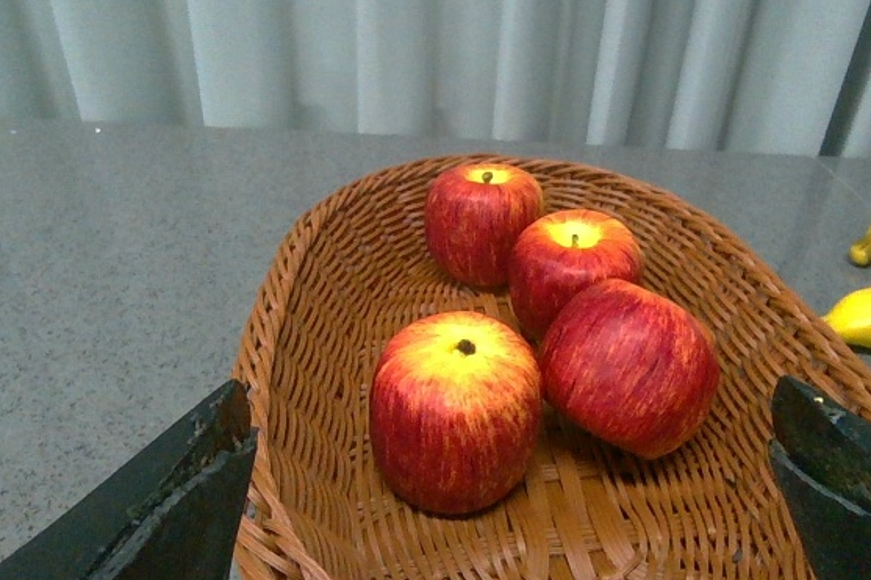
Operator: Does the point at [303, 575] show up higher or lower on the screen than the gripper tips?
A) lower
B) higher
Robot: A) lower
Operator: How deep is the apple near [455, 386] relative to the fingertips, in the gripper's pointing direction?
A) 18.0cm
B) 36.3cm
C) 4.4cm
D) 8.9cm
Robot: D) 8.9cm
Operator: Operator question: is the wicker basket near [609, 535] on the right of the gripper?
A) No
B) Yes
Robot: B) Yes
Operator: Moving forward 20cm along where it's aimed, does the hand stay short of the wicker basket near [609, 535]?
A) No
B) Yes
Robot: A) No
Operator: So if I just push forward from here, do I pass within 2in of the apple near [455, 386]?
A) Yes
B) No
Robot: B) No
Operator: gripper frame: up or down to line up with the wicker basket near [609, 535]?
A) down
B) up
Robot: A) down
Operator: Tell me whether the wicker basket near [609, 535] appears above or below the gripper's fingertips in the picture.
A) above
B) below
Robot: B) below
